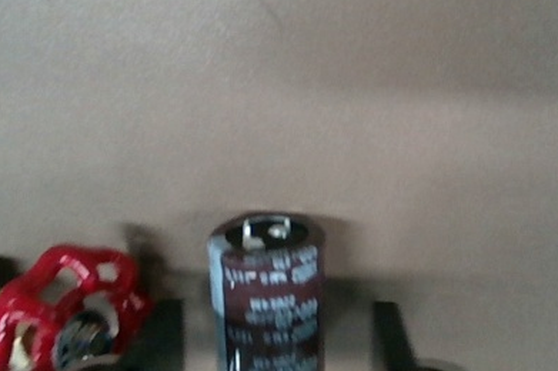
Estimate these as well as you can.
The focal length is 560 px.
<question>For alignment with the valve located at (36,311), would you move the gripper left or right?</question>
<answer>left</answer>
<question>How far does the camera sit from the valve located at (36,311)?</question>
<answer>roughly 5.1 inches</answer>
